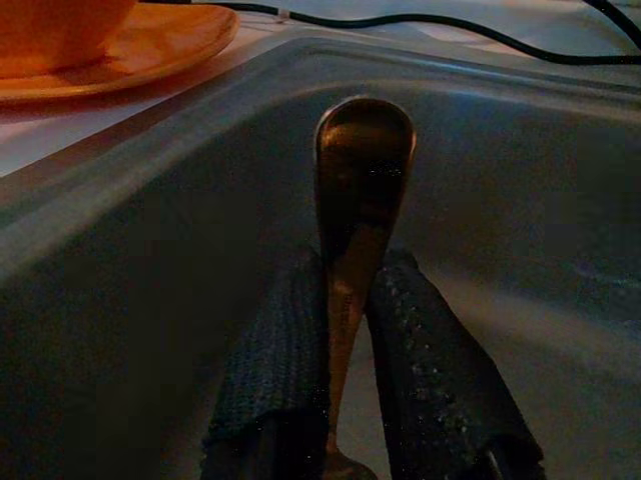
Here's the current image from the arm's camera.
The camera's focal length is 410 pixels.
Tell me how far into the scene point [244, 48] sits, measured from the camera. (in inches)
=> ~10.5 inches
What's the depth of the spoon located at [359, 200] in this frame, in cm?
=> ~8.3 centimetres
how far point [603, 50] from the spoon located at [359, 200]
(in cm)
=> ~28.6 centimetres
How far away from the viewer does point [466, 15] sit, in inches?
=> ~11.5 inches
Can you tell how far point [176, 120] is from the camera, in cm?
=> ~17.8 centimetres
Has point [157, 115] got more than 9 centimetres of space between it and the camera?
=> yes
